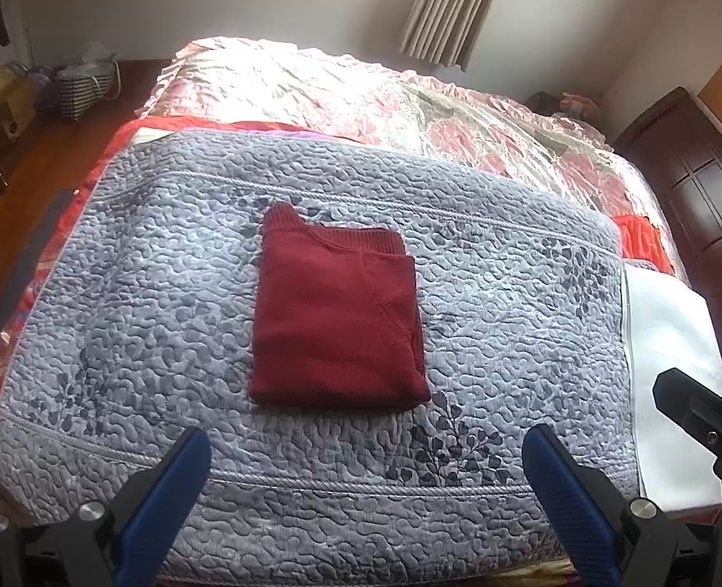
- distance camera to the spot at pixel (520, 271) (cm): 67.9
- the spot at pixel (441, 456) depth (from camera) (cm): 49.9
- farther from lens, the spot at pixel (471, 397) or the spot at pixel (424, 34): spot at pixel (424, 34)
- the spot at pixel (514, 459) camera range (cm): 51.0
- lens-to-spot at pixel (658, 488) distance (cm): 53.2
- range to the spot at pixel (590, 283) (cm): 70.7
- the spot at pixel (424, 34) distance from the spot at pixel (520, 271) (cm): 148.3
